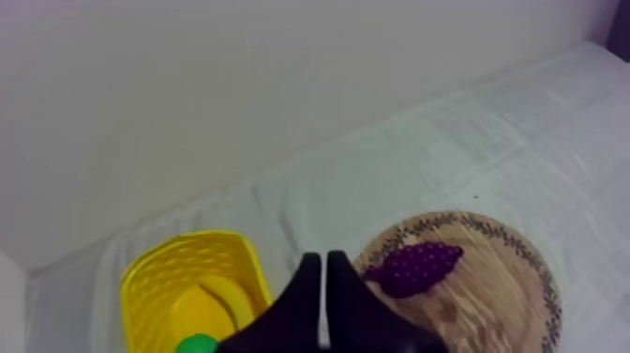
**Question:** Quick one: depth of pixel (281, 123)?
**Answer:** By my estimate, pixel (281, 123) is 625 millimeters from the camera.

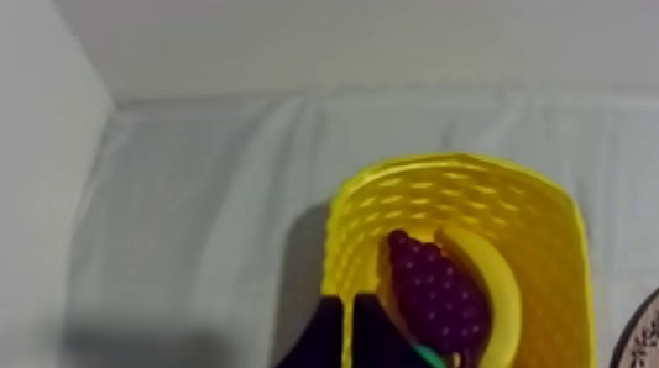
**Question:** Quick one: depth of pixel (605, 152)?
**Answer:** By my estimate, pixel (605, 152) is 466 millimeters from the camera.

